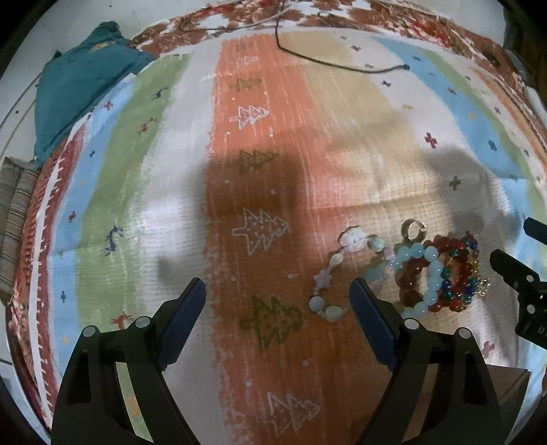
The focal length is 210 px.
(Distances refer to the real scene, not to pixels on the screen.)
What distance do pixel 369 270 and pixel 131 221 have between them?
20.5 centimetres

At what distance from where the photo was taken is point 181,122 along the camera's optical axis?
205 millimetres

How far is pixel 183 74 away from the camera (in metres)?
0.253

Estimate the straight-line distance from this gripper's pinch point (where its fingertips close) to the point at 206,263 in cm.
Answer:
5.3

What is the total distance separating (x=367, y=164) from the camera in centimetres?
16.5

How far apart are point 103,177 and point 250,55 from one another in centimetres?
27.8

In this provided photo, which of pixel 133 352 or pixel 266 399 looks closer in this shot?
pixel 133 352

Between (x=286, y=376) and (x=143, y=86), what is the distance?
18.06 inches

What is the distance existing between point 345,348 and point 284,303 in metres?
0.053

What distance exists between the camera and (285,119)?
0.191 m

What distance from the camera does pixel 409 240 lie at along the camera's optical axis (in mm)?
141

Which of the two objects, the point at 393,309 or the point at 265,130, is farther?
the point at 265,130

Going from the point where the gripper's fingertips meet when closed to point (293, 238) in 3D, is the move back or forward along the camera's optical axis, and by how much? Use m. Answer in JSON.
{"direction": "forward", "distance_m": 0.019}

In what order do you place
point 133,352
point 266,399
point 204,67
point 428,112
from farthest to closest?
point 204,67, point 428,112, point 266,399, point 133,352

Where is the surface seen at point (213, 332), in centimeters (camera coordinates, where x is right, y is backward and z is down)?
(-4.3, -12.6, 7.3)

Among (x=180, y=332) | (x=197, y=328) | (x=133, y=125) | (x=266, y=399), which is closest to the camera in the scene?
(x=180, y=332)

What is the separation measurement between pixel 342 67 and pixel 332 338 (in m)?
0.319

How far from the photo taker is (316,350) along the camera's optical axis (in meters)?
0.118

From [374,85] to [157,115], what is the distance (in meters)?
0.289

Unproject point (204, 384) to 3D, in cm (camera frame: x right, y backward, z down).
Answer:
(-5.1, -11.1, 11.3)

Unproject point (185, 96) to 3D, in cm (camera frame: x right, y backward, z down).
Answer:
(-12.5, -22.6, -17.5)

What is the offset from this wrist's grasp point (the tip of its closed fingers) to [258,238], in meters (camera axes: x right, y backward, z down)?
(-0.013, -0.020, -0.026)

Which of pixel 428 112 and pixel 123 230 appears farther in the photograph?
pixel 428 112

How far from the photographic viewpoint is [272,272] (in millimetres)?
142

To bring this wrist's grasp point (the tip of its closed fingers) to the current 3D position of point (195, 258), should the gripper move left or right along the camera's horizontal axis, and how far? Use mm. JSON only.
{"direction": "left", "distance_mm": 61}

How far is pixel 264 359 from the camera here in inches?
4.60

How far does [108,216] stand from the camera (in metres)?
0.169
